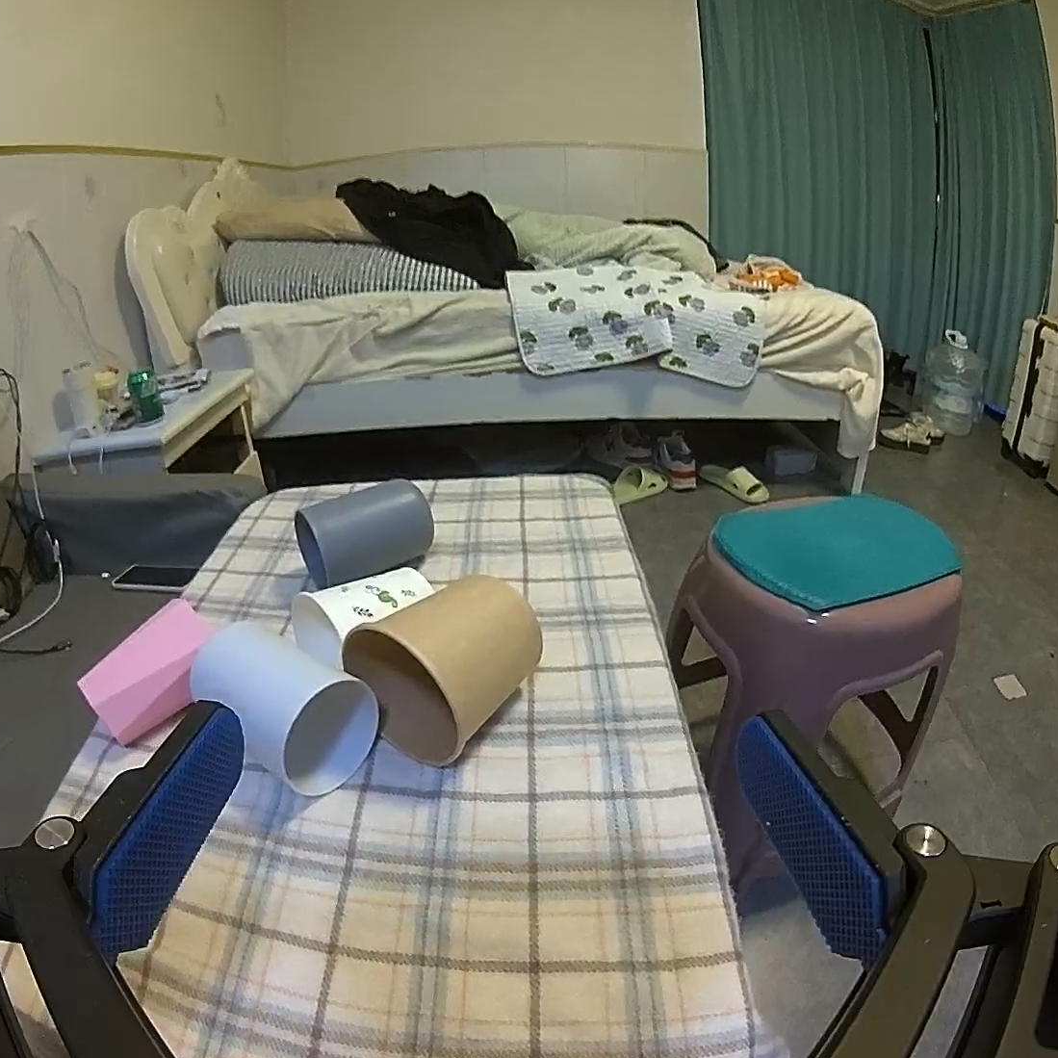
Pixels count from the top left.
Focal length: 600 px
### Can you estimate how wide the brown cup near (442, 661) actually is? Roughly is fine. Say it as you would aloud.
Seven centimetres.

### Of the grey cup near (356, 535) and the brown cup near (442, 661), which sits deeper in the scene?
The grey cup.

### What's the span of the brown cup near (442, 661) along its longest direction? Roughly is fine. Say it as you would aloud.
Ten centimetres.

